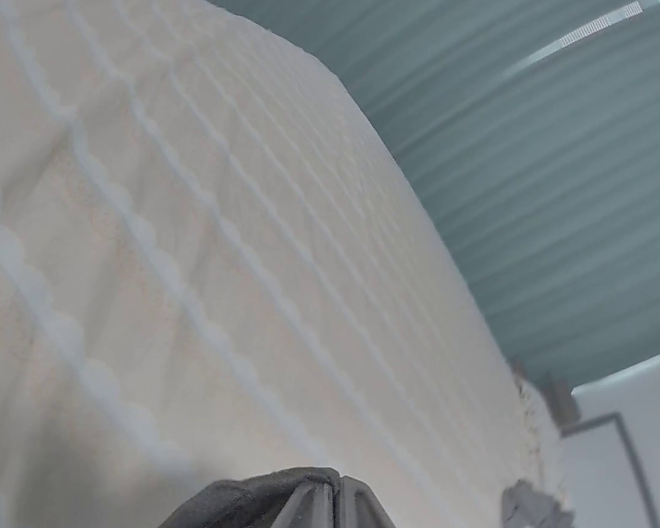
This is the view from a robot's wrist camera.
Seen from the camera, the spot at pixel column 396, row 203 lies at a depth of 2.7 feet.
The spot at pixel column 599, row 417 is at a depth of 4.1 feet.
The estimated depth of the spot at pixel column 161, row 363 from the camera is 0.5 feet.
